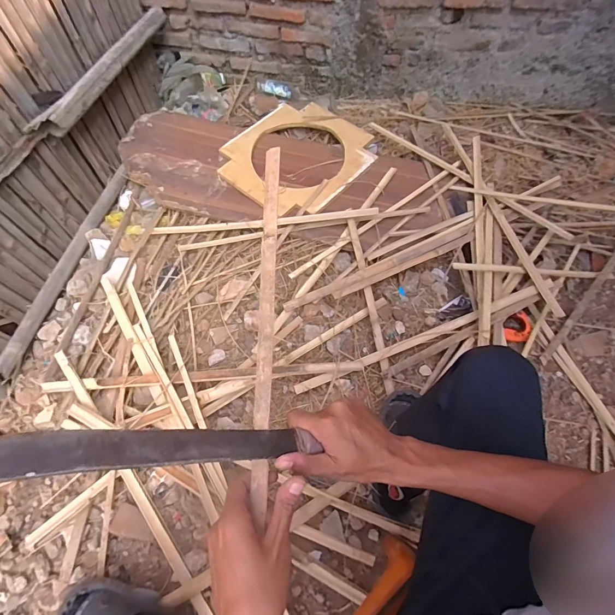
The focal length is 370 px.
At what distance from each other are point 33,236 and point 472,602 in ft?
4.17

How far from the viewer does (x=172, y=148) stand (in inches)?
51.85

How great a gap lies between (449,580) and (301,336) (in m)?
0.64

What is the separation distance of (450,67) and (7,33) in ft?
4.49

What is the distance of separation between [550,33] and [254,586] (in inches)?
67.58

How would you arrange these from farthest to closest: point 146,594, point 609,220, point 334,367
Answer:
point 609,220 → point 334,367 → point 146,594

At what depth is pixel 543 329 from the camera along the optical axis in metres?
1.03

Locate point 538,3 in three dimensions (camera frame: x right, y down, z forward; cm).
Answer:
(75.1, -98.8, 119.6)

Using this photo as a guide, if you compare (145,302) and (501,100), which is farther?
(501,100)

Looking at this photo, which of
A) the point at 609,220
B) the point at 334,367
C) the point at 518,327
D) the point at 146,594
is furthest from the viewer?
the point at 609,220

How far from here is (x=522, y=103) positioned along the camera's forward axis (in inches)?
56.58

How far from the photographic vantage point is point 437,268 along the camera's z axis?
112.8 centimetres

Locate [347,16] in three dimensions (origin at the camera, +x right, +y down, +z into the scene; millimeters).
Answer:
(140, -1015, 1284)

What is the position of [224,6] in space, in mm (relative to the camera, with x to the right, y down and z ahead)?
(-301, -1096, 1341)

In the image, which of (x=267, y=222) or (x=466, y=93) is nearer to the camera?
(x=267, y=222)

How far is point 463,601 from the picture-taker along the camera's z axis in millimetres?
547

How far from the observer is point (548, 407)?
3.108 ft

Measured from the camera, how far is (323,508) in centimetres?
81.2

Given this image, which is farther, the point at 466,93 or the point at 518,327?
the point at 466,93

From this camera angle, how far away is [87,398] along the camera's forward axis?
89.0 cm

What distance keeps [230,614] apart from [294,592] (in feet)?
1.90

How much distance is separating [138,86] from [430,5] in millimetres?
1066

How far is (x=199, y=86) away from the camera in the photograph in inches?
59.58
